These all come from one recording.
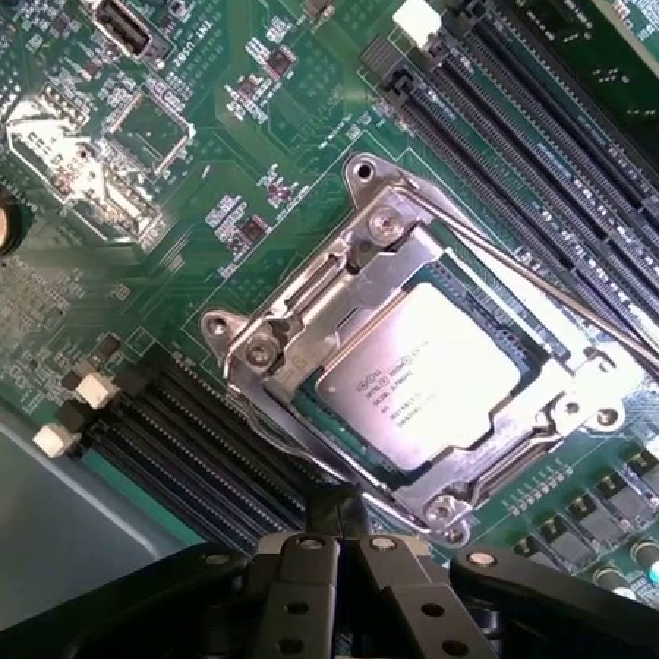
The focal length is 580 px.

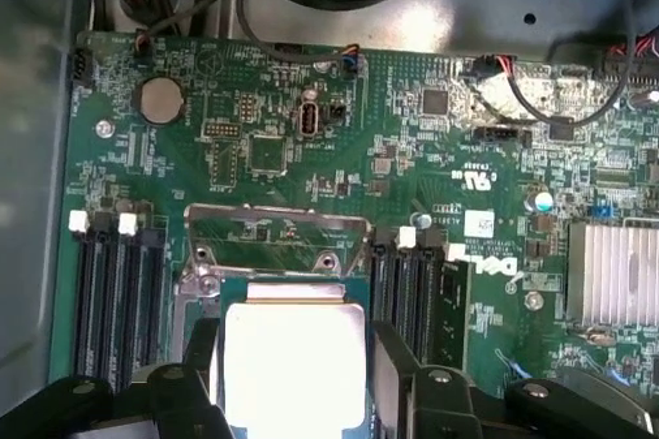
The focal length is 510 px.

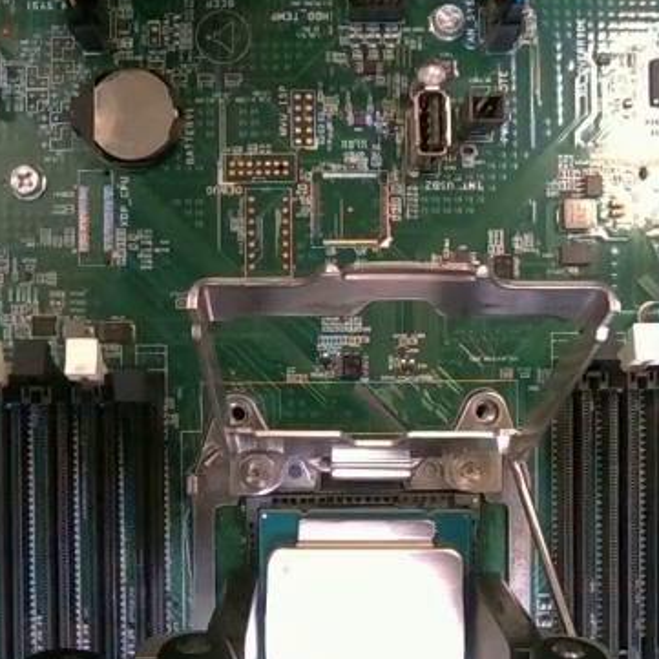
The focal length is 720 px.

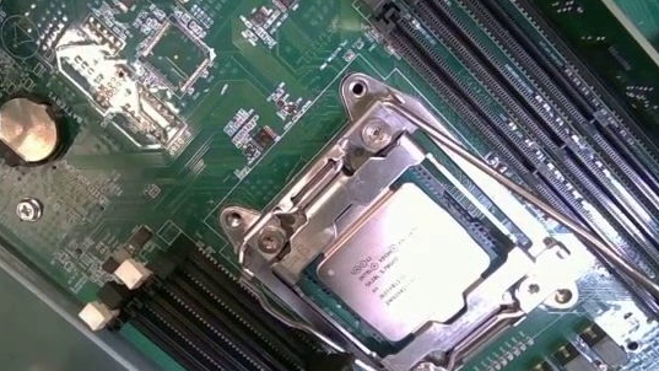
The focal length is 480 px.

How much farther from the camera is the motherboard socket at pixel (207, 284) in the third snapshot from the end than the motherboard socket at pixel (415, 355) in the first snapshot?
7.1cm.
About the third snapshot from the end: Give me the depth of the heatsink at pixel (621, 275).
21.8cm.
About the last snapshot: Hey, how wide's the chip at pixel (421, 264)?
4.3cm.
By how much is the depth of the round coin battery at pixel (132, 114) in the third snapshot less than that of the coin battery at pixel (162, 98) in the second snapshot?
6.8cm.
